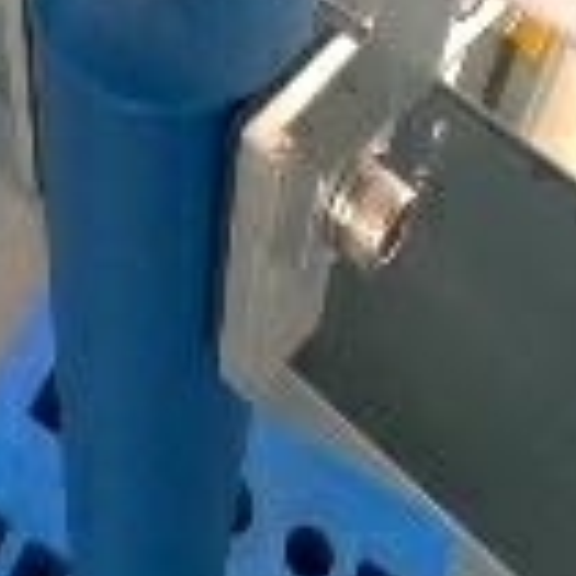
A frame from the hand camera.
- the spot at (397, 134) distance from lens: 44cm
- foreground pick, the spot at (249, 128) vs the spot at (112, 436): The spot at (249, 128)
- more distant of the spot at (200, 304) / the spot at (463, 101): The spot at (463, 101)
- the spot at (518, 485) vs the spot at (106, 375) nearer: The spot at (106, 375)
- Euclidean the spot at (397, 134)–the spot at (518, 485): 15cm
